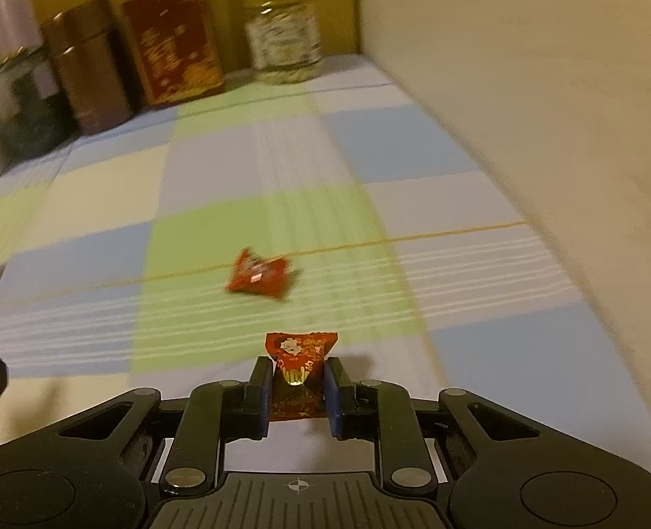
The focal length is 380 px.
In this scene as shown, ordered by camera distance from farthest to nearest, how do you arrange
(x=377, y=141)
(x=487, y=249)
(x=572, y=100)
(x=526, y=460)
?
1. (x=377, y=141)
2. (x=487, y=249)
3. (x=572, y=100)
4. (x=526, y=460)

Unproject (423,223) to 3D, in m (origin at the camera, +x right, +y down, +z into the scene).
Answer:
(0.073, -0.030, 0.278)

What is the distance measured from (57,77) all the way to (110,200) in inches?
11.41

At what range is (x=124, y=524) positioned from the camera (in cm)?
4.0

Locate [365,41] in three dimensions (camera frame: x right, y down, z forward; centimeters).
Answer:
(7.0, -36.0, 54.7)

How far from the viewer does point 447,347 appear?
206mm

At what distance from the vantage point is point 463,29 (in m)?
0.290

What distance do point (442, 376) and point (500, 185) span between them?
19.6 cm

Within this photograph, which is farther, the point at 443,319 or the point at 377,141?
the point at 377,141

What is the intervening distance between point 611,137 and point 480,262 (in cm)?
12.3

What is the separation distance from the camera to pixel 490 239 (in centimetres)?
26.3

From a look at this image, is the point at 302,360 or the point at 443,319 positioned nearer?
the point at 302,360

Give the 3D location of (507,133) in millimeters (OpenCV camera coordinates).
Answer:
(152, -108, 282)

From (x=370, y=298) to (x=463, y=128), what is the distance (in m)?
0.223

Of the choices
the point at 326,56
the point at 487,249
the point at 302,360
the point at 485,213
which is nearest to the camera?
the point at 302,360

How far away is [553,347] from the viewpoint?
19.8 cm

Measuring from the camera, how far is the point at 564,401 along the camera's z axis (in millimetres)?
174

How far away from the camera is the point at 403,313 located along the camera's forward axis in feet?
0.736

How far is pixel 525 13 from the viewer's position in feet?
0.673

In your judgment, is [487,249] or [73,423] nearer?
[73,423]

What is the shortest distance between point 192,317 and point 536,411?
0.691 ft

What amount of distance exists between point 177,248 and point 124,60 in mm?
363

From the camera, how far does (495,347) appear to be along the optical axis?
203 mm
